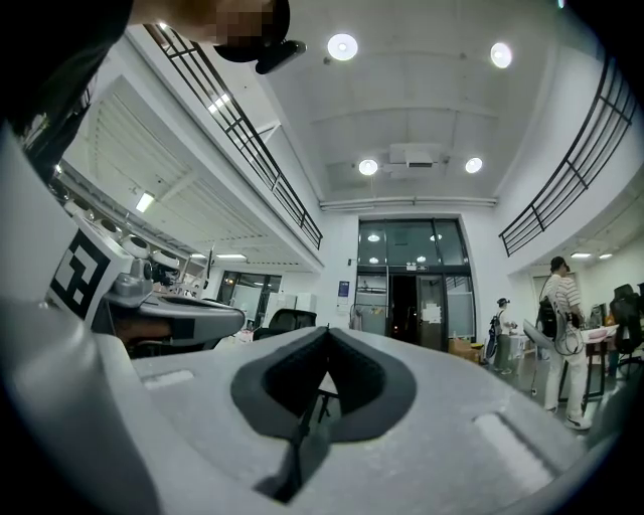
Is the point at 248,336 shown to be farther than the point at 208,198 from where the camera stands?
Yes

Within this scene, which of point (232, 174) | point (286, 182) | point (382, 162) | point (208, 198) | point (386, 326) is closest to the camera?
point (232, 174)

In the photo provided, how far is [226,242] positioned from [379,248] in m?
4.930

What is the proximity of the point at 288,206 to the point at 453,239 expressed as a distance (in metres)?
5.694

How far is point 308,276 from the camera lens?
5090 mm

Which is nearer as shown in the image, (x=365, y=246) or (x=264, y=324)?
(x=264, y=324)

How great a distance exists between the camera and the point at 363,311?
4.383 metres

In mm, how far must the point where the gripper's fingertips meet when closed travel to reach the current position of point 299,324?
1029

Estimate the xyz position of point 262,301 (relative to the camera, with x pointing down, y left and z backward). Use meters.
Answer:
(1.856, 2.577, -5.518)

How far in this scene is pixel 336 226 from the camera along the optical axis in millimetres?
5601

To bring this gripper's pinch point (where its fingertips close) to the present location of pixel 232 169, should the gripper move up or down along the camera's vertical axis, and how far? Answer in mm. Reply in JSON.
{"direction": "up", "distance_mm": 1270}

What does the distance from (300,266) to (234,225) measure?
2.546 meters

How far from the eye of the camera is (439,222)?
194.93 inches

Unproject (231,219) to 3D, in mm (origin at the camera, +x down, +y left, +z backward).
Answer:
(-768, 2132, -2991)

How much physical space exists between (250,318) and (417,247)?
6770 mm

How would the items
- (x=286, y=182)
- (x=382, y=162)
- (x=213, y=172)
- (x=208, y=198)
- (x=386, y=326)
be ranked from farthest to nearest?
(x=382, y=162), (x=386, y=326), (x=286, y=182), (x=208, y=198), (x=213, y=172)

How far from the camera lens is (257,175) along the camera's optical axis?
7.153 ft

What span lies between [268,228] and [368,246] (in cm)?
370.2

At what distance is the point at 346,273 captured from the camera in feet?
15.770

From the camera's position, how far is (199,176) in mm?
1531

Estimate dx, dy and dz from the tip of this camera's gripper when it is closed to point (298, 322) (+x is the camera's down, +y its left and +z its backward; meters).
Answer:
(0.436, 0.202, -0.908)

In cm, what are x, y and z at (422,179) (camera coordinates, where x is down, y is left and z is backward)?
(-286.6, -361.9, -488.8)

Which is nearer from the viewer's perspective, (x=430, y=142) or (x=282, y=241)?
(x=282, y=241)

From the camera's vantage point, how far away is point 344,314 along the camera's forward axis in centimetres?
430.3

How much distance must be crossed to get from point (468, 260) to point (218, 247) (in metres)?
8.101

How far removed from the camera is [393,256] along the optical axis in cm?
491.8

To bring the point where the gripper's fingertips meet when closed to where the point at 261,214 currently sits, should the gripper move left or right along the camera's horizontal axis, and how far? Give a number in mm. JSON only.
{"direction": "left", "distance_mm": 1115}
